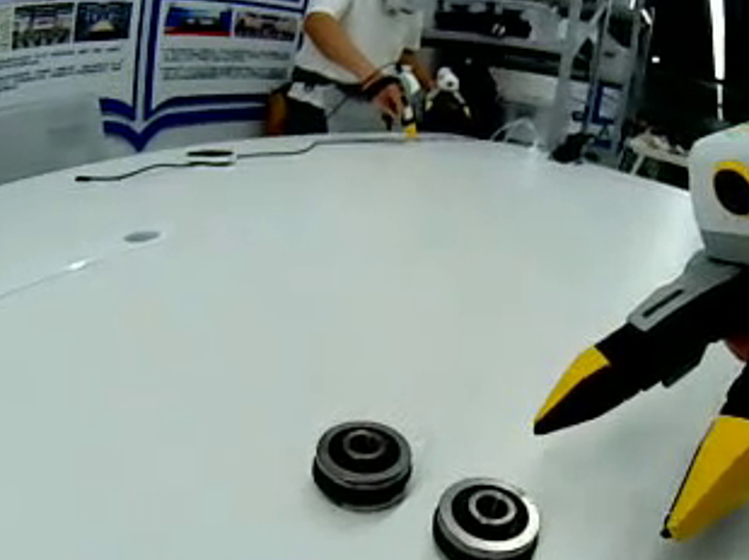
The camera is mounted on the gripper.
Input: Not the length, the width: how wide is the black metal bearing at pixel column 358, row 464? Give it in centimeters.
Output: Around 4.1 cm
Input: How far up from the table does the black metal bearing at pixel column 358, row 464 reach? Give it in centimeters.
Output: Around 2.1 cm
